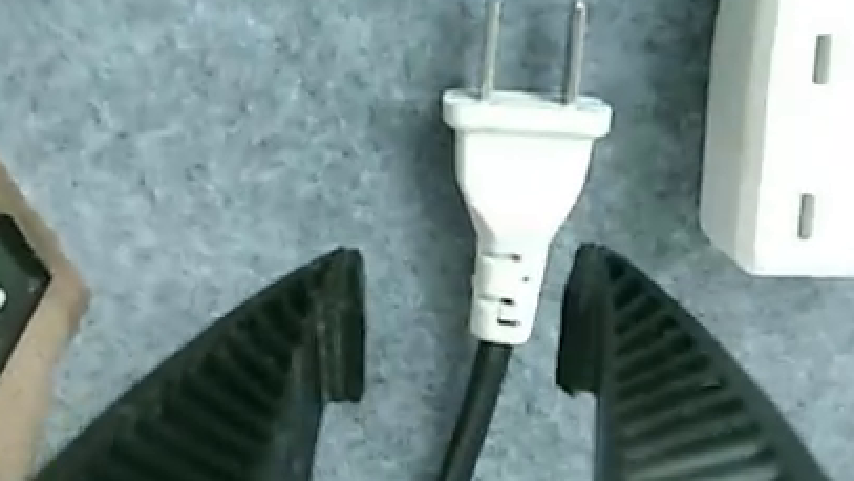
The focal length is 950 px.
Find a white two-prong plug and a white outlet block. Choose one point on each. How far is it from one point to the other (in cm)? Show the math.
White two-prong plug: at (523, 162), depth ~ 15.2 cm
White outlet block: at (834, 95), depth ~ 13.7 cm
Gap in the image plane ~ 4.5 cm
Depth gap = 15.2 - 13.7 = 1.5 cm
Total distance = sqrt(gap in the image plane**2 + depth gap**2) = sqrt(4.5**2 + 1.5**2) = 4.7 cm
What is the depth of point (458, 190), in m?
0.163
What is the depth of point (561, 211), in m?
0.154
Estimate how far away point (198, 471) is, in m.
0.089
